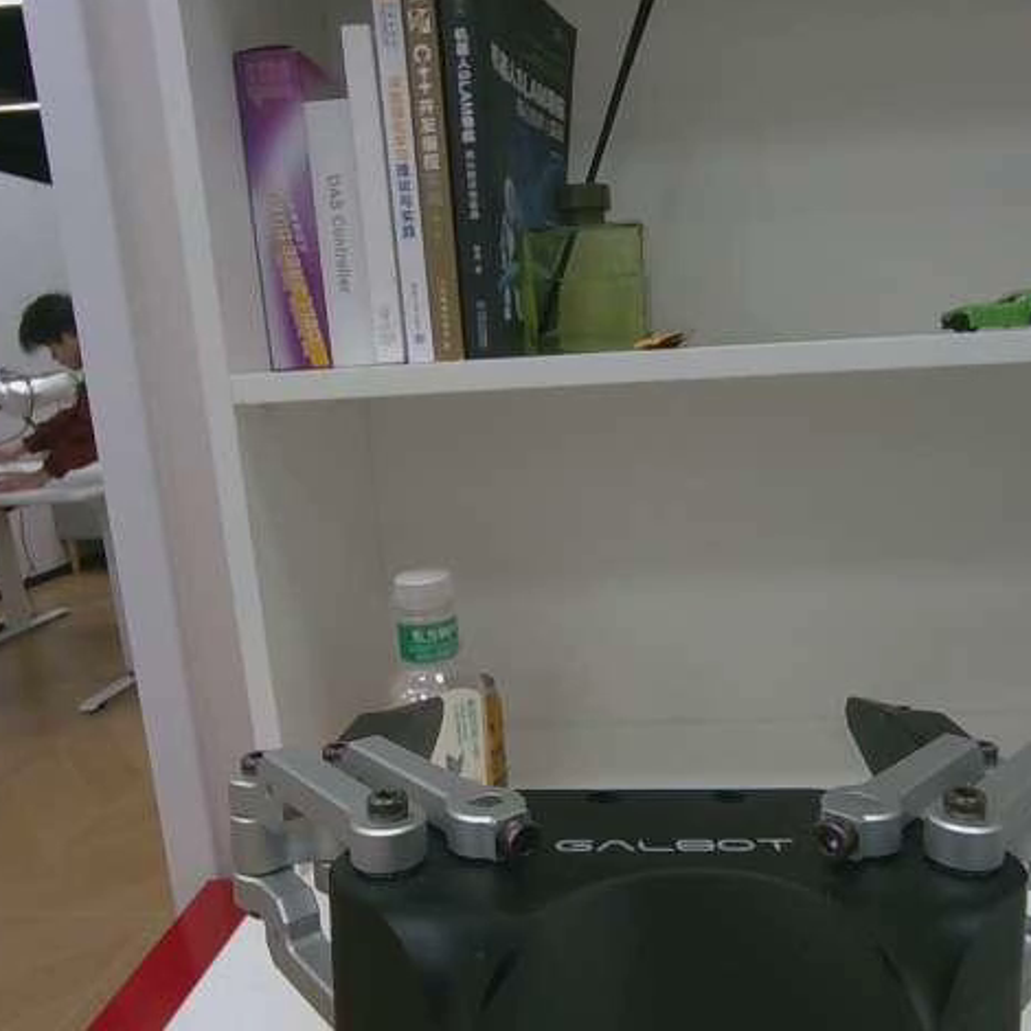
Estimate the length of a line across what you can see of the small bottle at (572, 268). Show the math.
Physical size ≈ 8.7 cm
Endpoints: (523, 268), (643, 268)
Size in the image = 643 - 523 = 120 px
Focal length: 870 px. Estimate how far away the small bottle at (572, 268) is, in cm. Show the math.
Depth = focal length * physical size / size in the image = 870 * 8.7 / 120 = 63.1 cm
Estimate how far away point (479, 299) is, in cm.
56.1
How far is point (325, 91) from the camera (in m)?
0.57
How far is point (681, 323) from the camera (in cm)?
73.9
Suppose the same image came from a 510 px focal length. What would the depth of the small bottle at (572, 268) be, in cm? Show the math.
Depth = focal length * physical size / size in the image = 510 * 8.7 / 120 = 37.0 cm
